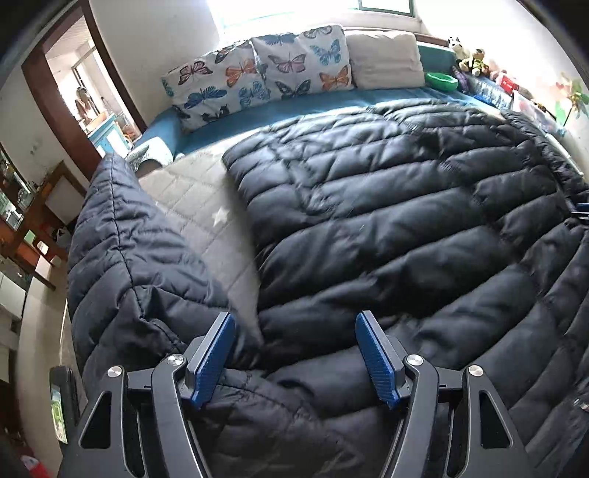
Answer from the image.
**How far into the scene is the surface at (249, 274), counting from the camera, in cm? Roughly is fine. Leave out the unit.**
21

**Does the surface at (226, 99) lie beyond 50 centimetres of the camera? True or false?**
true

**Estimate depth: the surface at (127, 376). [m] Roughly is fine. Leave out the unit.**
0.06

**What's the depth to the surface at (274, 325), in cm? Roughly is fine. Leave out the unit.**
14

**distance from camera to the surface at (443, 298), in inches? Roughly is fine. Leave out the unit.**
5

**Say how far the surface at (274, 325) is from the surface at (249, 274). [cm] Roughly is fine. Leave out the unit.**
8

